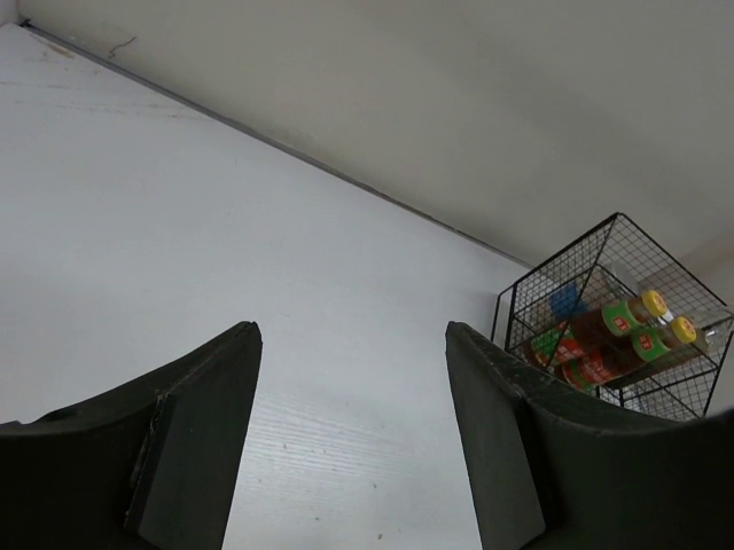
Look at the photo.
Operator: What distance is the spot at pixel (333, 191) from the camera at?
Robot: 27 inches
Operator: What distance is the spot at pixel (349, 527) from the camera at?
Robot: 17 inches
Operator: What distance is the spot at pixel (408, 61) from the camera at?
Robot: 23 inches
Operator: What distance is the spot at pixel (268, 238) from the camera at?
Robot: 22 inches
Operator: What distance is the spot at pixel (422, 282) from the camera at?
Robot: 27 inches
